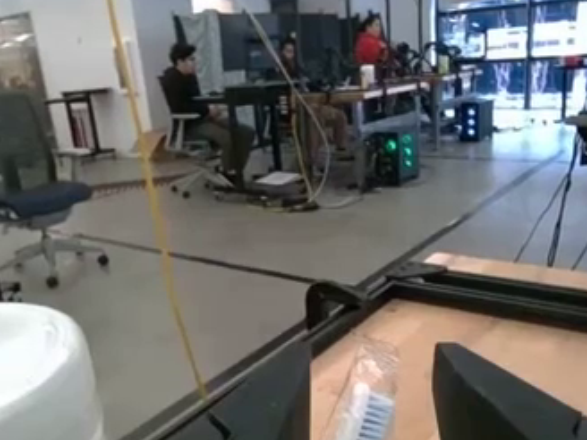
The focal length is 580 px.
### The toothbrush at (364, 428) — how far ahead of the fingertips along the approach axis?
8.1 centimetres

